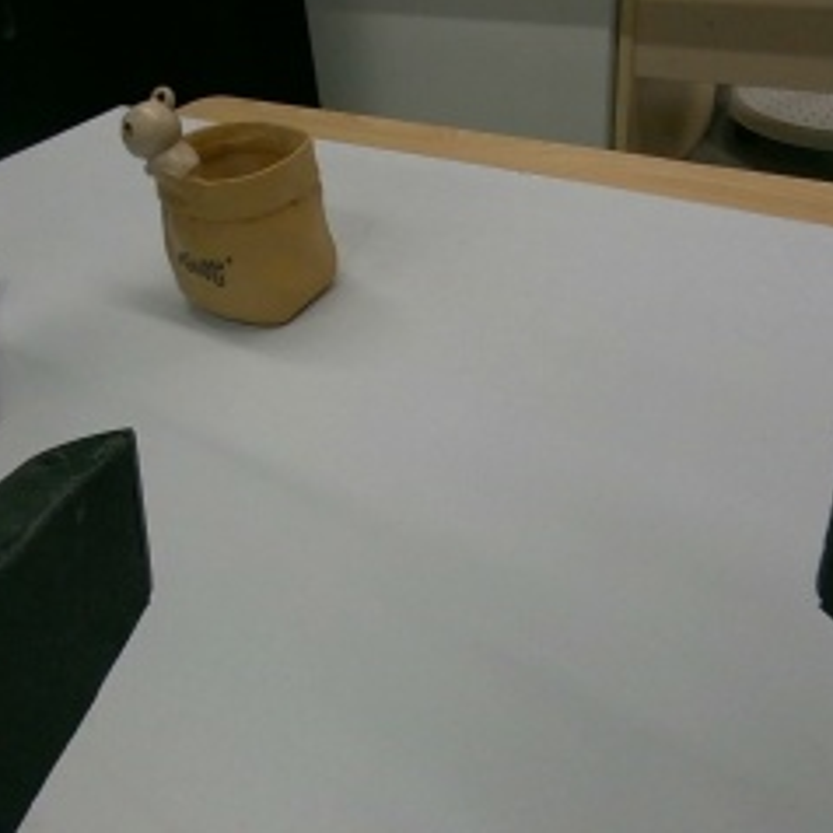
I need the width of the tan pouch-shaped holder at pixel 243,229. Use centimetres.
~7.4 cm

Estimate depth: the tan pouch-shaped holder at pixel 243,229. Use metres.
~0.340 m

